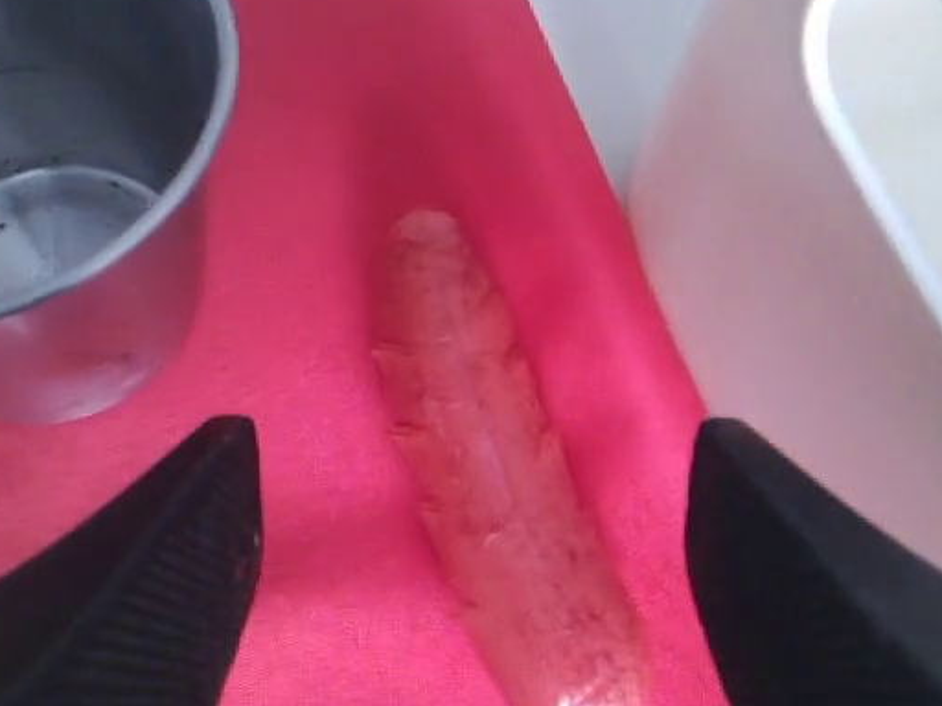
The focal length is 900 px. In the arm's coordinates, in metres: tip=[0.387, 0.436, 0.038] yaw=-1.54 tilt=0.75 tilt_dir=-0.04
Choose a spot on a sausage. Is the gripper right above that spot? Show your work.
Sausage: at (493, 524)
Going straight down, the gripper lands at: (452, 517)
Offset right in the picture ≈ 0.007 m
Offset up in the picture ≈ -0.001 m
Picture right, in the arm's axes = (cos(yaw), sin(yaw)) = (cos(-1.54), sin(-1.54)) = (0.031, -1.000)
Picture up, in the arm's axes = (-sin(yaw), cos(yaw)) = (1.000, 0.031)
Move = offset right * picture right + offset up * picture up = 0.007 * (0.031, -1.000) + (-0.001) * (1.000, 0.031) = (-0.001, -0.007) m
Target = tip + move = (0.387, 0.436) + (-0.001, -0.007) = (0.386, 0.429) m
Length of the move = sqrt((-0.001)^2 + (-0.007)^2) = 0.007 m
Lined up (within 0.02 m)? 0.007 < 0.02, so yes
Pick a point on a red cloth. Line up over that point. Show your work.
Red cloth: at (348, 46)
Going straight down, the gripper lands at: (452, 517)
Offset right in the picture ≈ -0.027 m
Offset up in the picture ≈ 0.108 m
Picture right, in the arm's axes = (cos(yaw), sin(yaw)) = (cos(-1.54), sin(-1.54)) = (0.031, -1.000)
Picture up, in the arm's axes = (-sin(yaw), cos(yaw)) = (1.000, 0.031)
Move = offset right * picture right + offset up * picture up = -0.027 * (0.031, -1.000) + 0.108 * (1.000, 0.031) = (0.107, 0.030) m
Target = tip + move = (0.387, 0.436) + (0.107, 0.030) = (0.494, 0.466) m
Length of the move = sqrt(0.107^2 + 0.030^2) = 0.111 m
Lined up before moving (within 0.02 m)? 0.111 >= 0.02, so no
